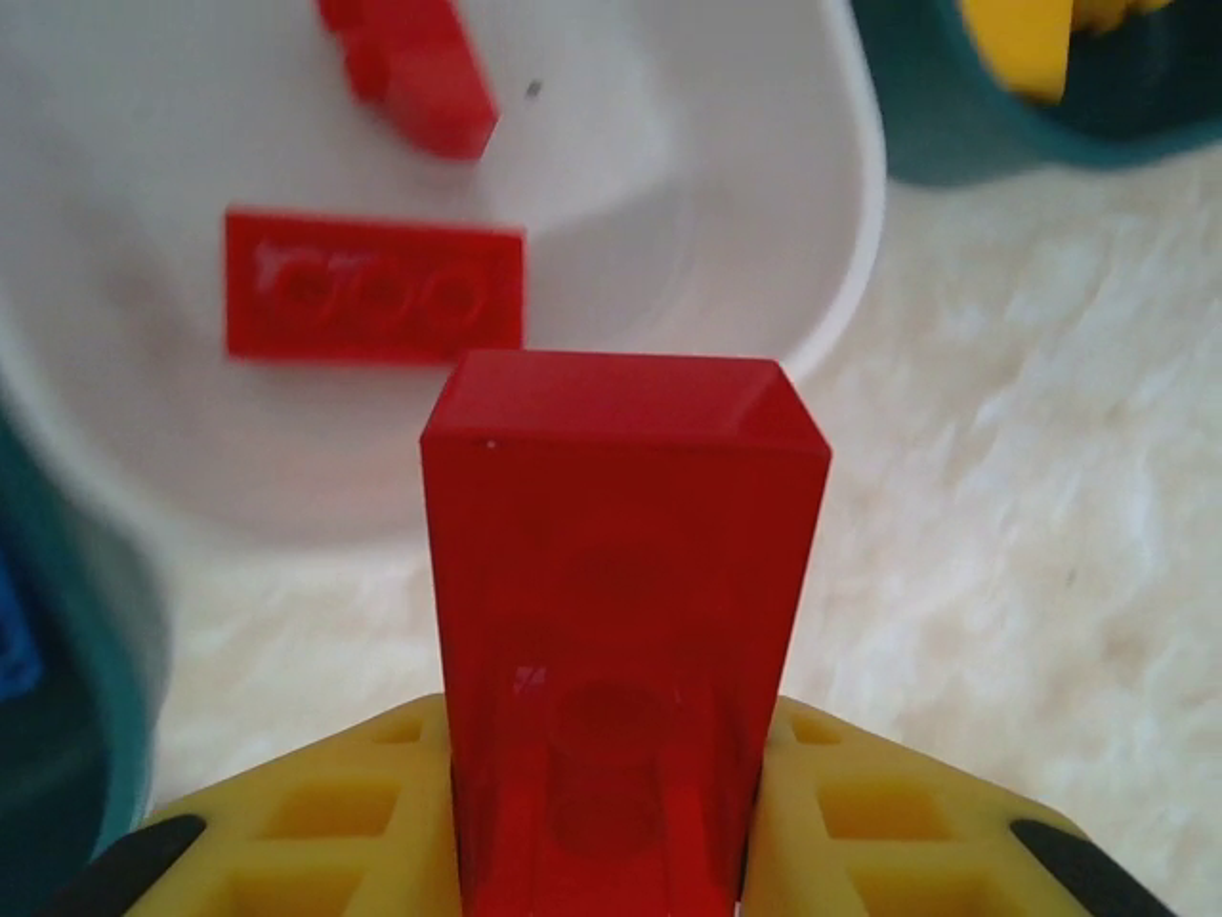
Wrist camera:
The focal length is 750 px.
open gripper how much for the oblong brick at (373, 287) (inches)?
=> It measures about 1.2 inches.
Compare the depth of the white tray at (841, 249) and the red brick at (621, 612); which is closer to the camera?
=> The red brick is nearer.
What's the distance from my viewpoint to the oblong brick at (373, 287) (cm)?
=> It's roughly 16.6 centimeters from the lens.
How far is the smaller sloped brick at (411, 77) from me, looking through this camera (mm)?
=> The camera is 158 millimeters from the smaller sloped brick at (411, 77).
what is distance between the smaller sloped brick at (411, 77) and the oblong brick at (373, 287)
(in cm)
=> Best guess: 4.5 centimeters.
